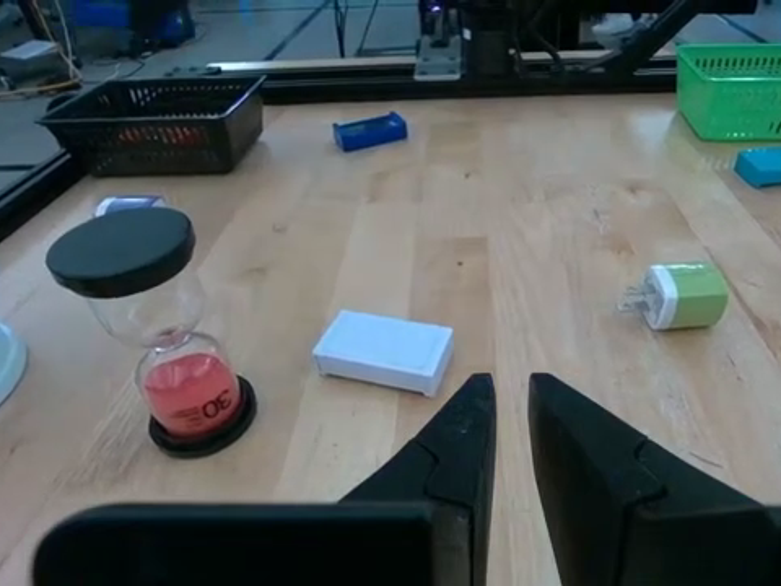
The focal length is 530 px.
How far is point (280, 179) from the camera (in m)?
0.432
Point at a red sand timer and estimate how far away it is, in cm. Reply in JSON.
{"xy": [119, 259], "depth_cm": 17.2}
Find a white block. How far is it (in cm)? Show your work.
Position in the image: (383, 350)
Endpoints: (323, 337), (447, 363)
Size in pixels = sqrt((447 - 323)^2 + (363 - 337)^2) = 127 px
Physical size ≈ 6.3 cm
Depth = focal length * physical size / size in pixels = 530 * 6.3 / 127 = 26.3 cm
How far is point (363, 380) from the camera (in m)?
0.252
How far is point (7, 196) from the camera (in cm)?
38.6
